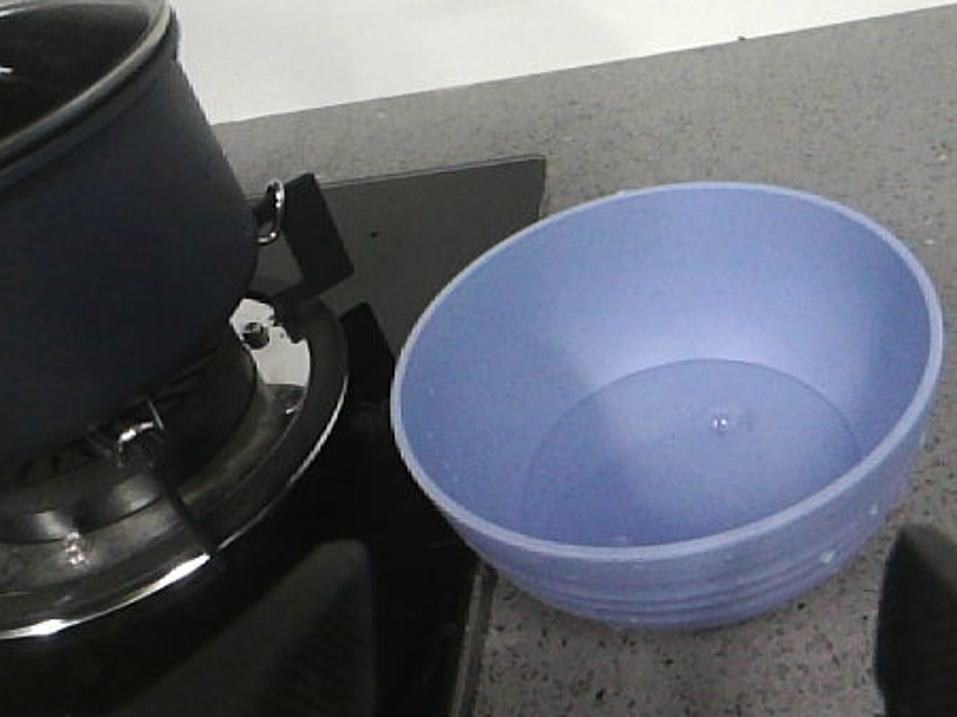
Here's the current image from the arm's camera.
Which way does the pot near (100,219) travel if it's shoved outward, away from the photo's middle, left or right?
Left
If the light blue bowl near (660,406) gets towed away from the middle of the image, which side goes first, right or left?
Right
